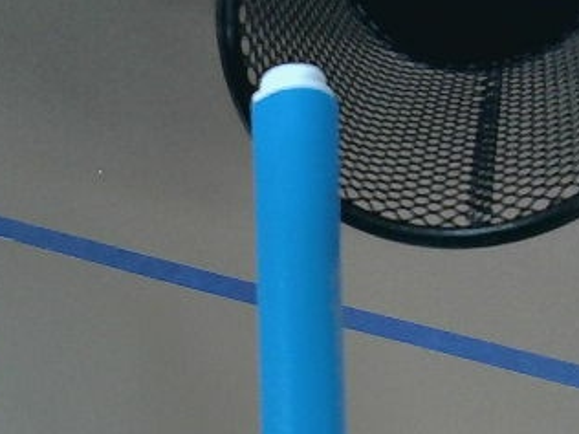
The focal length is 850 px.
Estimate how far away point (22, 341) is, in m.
0.38
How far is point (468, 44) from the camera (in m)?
0.25
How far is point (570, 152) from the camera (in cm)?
18.5
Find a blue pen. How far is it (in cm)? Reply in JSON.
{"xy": [294, 108], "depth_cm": 13.5}
